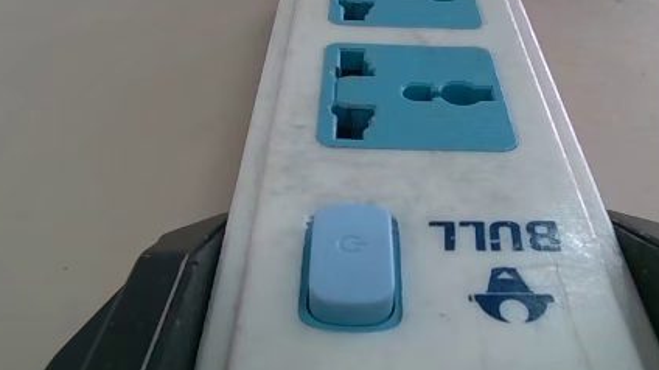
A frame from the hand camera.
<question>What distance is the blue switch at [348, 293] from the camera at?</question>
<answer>7.4 cm.</answer>
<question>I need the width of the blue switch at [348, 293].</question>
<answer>1.2 cm.</answer>
